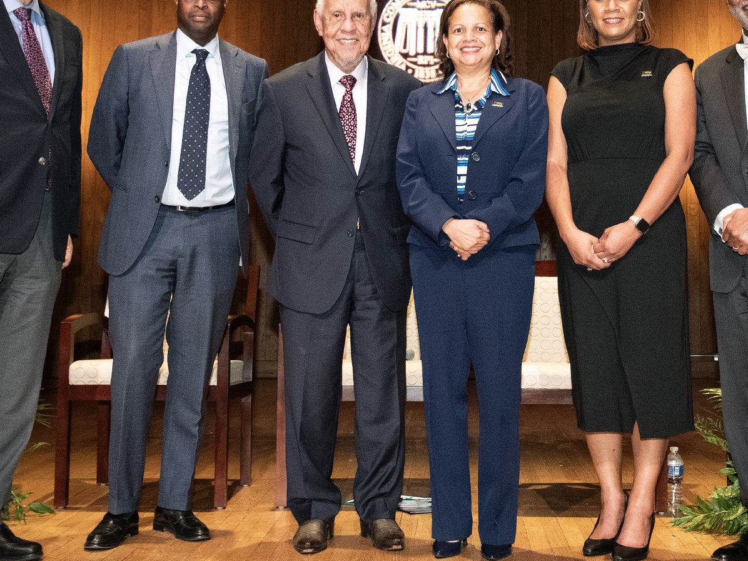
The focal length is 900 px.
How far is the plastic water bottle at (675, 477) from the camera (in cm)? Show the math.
Edges: (674, 445), (674, 517)
Real size ≈ 27.4 cm
Apparent size = 517 - 445 = 72 px
Distance from the camera = focal length * real size / apparent size = 900 * 27.4 / 72 = 342.5 cm
